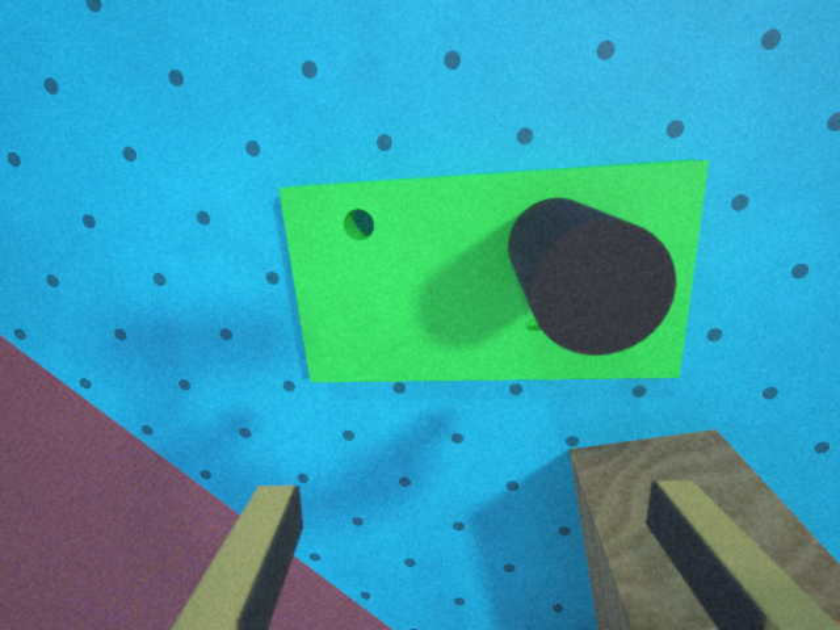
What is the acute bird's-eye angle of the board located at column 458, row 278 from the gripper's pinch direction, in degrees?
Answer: 3 deg
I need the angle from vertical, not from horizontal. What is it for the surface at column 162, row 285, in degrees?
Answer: 90 deg
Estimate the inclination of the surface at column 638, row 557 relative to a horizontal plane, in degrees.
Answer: 90 deg
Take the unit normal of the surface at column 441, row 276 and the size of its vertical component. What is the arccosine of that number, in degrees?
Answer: 0 deg
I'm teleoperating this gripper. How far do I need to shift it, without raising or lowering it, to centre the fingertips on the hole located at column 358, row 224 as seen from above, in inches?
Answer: 2.6 inches
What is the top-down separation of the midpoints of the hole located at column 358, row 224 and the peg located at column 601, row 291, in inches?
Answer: 2.9 inches
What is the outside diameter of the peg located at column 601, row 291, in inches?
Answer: 1.3 inches
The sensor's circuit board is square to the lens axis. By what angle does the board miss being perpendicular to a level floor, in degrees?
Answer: 70 deg
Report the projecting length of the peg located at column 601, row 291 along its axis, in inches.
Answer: 2.5 inches
